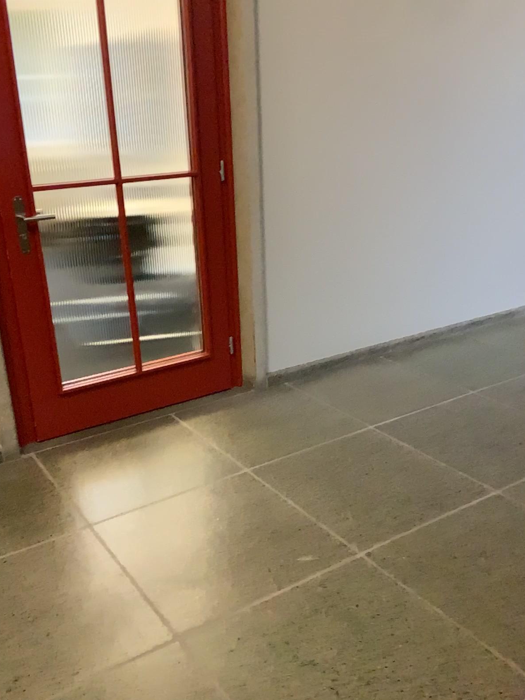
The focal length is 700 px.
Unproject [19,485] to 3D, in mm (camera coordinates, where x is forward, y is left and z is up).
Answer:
(2759, 960, -538)

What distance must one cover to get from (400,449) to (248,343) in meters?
0.99

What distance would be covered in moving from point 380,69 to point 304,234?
0.92 m

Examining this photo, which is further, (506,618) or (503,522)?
(503,522)

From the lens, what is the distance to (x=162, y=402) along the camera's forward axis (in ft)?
11.2

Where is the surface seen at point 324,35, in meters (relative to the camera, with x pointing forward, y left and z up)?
(3.37, -0.29, 1.49)

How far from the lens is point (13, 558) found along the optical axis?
2305 millimetres

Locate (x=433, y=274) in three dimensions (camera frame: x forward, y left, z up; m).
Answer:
(4.21, -1.02, 0.45)

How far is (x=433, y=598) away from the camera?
208cm

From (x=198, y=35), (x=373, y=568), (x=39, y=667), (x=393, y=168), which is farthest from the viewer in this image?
(x=393, y=168)

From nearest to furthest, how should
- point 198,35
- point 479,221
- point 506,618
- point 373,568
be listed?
1. point 506,618
2. point 373,568
3. point 198,35
4. point 479,221

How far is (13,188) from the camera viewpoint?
2777 millimetres

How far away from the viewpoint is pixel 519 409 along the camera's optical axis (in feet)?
10.8

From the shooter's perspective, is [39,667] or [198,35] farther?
[198,35]

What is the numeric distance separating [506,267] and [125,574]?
3.33 meters

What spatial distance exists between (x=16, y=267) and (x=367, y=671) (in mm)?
2037

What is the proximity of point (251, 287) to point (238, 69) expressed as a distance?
1.00 m

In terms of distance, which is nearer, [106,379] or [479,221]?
[106,379]

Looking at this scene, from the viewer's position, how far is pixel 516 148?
171 inches

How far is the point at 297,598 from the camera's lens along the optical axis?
2.10m

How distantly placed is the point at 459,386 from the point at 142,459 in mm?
1666

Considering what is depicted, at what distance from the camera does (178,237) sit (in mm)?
4657

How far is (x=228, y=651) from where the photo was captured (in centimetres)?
189
